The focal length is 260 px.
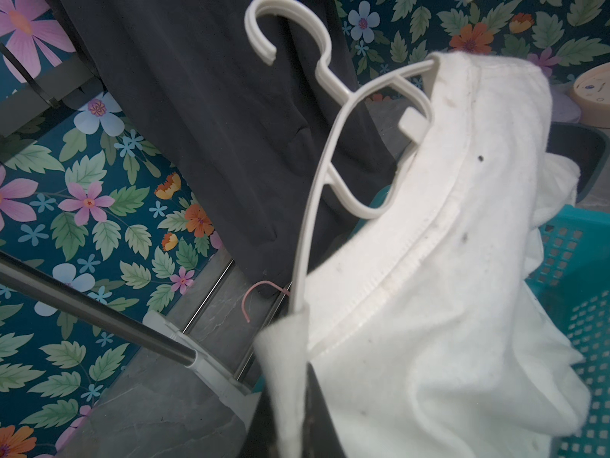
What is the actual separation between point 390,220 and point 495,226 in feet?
0.202

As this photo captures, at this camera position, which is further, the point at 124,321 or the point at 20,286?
the point at 124,321

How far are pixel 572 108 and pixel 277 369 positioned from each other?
663 mm

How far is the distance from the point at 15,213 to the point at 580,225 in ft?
2.397

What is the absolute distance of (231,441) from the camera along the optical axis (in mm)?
351

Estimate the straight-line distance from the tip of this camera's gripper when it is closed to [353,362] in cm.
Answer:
2.3

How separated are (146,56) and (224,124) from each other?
0.372ft

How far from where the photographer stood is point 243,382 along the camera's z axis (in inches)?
15.36

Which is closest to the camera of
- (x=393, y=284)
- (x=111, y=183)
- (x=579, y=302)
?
(x=393, y=284)

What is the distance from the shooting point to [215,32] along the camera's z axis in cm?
31.9

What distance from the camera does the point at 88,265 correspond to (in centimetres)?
44.7

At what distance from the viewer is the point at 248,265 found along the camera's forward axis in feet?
1.485

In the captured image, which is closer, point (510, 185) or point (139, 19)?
point (510, 185)

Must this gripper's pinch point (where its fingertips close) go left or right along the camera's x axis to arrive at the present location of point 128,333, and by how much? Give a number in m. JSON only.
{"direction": "left", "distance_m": 0.211}

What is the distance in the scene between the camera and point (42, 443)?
44.0cm

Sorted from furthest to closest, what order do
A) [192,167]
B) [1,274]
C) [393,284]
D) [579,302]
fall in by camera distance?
[192,167] > [579,302] > [1,274] > [393,284]

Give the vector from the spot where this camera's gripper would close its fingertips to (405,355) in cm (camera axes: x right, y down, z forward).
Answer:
(4.4, -0.3, 1.1)

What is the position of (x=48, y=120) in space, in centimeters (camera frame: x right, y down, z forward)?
(-39.0, -15.5, 37.3)

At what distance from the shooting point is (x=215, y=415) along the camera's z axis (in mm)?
382

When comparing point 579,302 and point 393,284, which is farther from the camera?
point 579,302

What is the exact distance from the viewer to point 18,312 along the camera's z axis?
0.389m

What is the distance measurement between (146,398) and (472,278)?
1.799 feet

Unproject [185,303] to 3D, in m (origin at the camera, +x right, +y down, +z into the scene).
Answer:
(-0.265, 0.154, 0.556)

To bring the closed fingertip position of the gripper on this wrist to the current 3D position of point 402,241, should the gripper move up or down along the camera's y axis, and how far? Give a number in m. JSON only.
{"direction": "up", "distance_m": 0.046}

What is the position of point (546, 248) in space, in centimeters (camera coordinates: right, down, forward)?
(28.5, 2.2, 31.3)

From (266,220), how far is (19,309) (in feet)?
1.362

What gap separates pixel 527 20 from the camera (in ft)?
1.810
